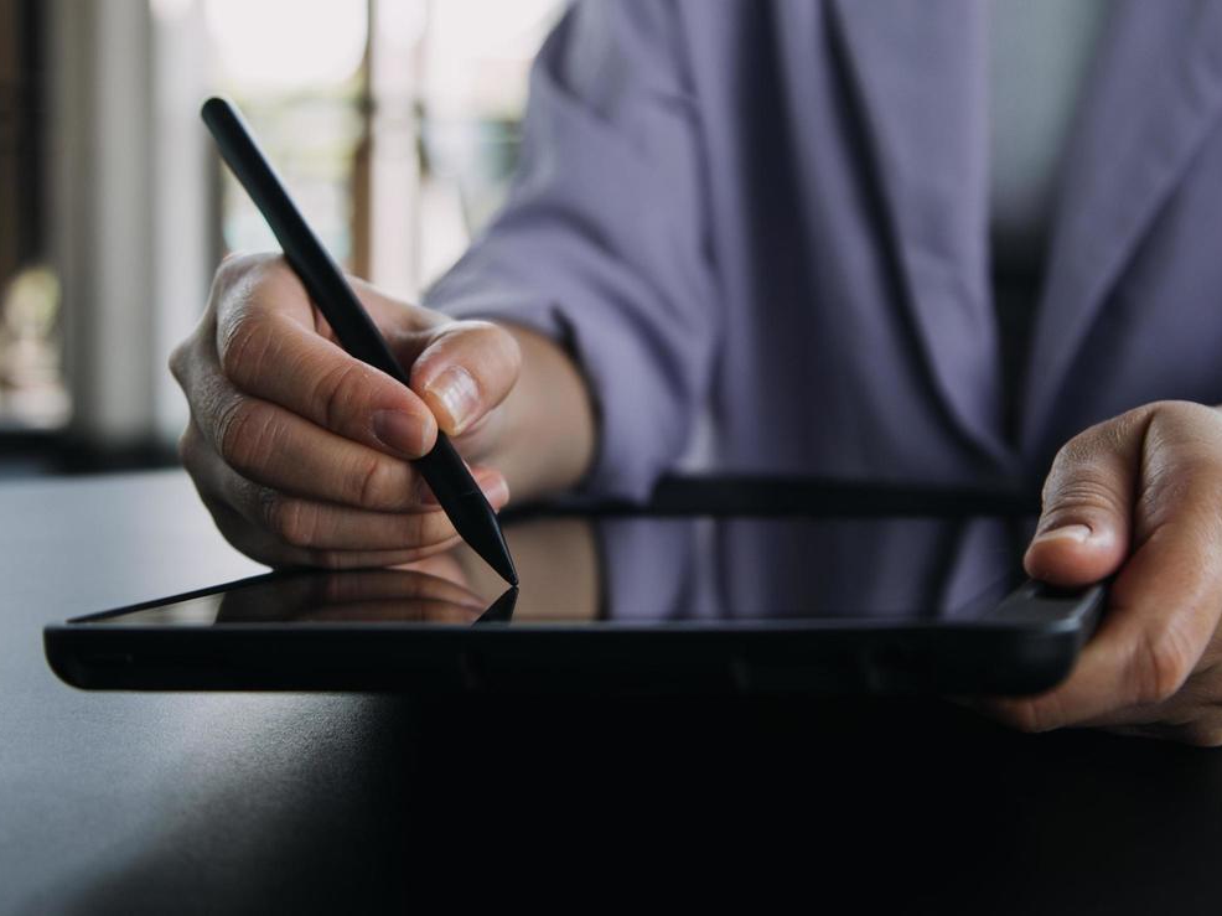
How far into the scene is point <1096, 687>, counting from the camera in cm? about 48.2 centimetres
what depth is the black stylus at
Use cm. about 64.3 centimetres
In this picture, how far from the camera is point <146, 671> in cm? about 47.5 centimetres
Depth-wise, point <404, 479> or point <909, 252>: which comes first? point <404, 479>
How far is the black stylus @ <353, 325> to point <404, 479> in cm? about 5.7 centimetres
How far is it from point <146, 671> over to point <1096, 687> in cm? about 19.7 centimetres
